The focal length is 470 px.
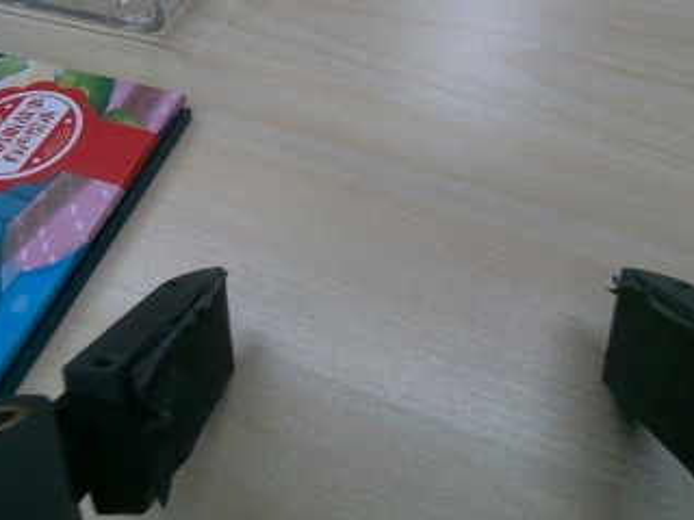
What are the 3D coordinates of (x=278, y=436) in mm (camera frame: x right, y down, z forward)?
(-14, 38, 101)

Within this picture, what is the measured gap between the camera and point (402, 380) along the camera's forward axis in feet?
0.347

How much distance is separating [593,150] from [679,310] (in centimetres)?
8.2

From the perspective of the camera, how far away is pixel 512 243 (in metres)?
0.122

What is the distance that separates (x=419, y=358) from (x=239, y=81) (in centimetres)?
10.5

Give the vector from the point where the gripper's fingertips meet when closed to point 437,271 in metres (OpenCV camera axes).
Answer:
(0.007, -0.004, 0.007)

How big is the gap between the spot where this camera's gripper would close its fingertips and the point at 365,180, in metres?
0.037

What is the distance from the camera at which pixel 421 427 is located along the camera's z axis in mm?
101

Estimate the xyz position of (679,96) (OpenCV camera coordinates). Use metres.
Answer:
(0.107, -0.053, 0.144)

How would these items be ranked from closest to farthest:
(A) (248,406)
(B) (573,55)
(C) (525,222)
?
1. (A) (248,406)
2. (C) (525,222)
3. (B) (573,55)

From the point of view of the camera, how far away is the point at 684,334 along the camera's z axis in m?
0.065

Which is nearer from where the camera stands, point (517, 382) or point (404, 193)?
point (517, 382)

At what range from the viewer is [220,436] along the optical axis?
10.2 centimetres

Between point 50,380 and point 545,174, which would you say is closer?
point 50,380

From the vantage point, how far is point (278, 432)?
0.334ft

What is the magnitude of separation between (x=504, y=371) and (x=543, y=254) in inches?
1.34

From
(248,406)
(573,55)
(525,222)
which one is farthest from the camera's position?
(573,55)

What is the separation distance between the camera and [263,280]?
0.119 meters

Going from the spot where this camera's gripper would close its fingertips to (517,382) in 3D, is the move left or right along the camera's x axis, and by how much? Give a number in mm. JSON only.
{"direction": "right", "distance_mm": 23}

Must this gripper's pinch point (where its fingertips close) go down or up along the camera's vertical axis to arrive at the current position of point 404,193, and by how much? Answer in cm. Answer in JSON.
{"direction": "up", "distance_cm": 2.5}

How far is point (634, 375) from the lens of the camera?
7.7cm

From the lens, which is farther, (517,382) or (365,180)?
(365,180)

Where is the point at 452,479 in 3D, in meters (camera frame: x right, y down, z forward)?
(0.022, 0.045, 0.096)

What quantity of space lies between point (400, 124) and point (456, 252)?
0.152 ft

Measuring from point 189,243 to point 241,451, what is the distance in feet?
0.178

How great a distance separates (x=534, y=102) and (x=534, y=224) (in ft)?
0.150

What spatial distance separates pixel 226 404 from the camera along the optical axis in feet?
0.345
